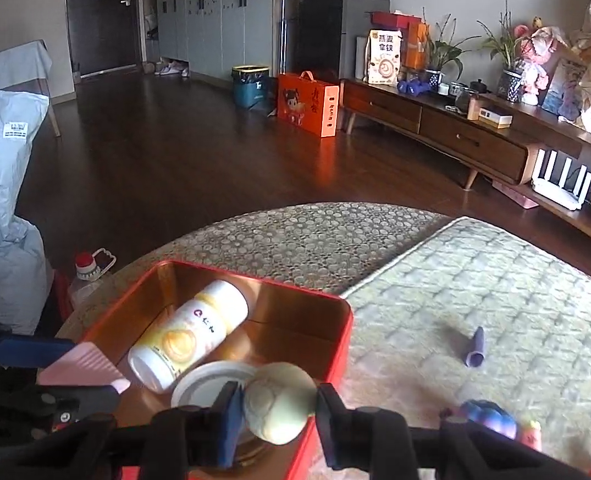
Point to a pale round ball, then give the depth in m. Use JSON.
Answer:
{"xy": [280, 409], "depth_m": 0.124}

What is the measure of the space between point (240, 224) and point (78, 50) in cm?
515.6

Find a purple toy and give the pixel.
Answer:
(487, 416)

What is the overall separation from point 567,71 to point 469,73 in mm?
568

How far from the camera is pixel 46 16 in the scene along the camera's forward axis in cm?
294.0

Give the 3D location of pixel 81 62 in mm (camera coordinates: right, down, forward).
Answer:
(-2642, -2340, 4350)

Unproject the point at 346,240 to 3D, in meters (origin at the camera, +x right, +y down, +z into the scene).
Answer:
(0.065, 0.000, 0.524)

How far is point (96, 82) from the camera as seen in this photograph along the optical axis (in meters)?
4.366

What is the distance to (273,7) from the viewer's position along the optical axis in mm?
2540

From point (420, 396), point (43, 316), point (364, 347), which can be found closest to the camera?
point (420, 396)

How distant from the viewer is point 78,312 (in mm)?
395

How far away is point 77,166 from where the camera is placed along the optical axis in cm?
207.5

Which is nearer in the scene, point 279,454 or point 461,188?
point 279,454

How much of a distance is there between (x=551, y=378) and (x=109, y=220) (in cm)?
161.7

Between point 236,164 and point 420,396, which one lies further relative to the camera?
point 236,164

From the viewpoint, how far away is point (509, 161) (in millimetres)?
1567

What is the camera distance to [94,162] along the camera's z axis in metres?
2.101

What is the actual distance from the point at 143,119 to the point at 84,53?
2653mm

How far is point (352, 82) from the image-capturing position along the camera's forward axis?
86.16 inches
